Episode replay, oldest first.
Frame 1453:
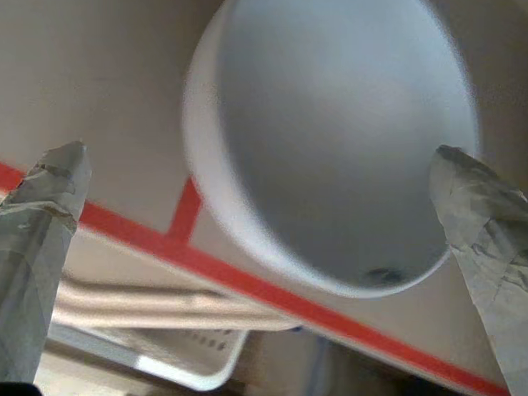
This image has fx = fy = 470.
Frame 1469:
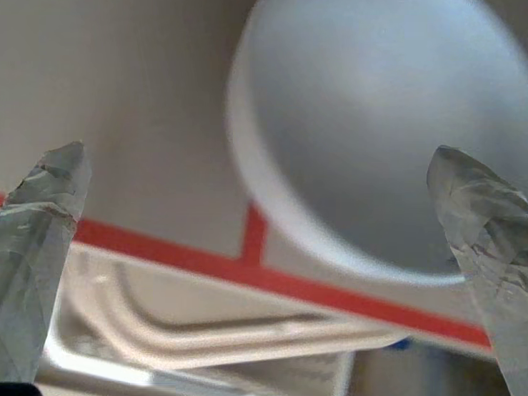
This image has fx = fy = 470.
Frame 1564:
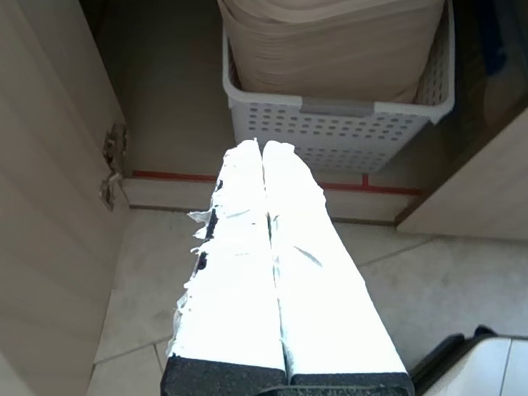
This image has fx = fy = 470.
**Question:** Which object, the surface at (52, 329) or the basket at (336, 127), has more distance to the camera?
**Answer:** basket at (336, 127)

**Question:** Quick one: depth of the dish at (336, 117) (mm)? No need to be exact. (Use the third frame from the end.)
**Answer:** 201

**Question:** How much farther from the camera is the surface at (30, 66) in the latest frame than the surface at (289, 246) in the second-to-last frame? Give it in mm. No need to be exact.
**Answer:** 153

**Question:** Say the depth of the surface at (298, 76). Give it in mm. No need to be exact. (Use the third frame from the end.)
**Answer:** 189

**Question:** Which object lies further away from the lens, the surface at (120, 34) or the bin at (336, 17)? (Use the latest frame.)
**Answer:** surface at (120, 34)

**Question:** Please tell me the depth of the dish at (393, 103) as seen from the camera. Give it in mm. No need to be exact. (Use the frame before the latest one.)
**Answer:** 200

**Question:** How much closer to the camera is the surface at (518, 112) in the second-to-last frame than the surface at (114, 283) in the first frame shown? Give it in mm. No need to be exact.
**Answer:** 83

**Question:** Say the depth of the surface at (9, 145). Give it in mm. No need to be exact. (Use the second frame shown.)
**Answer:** 158

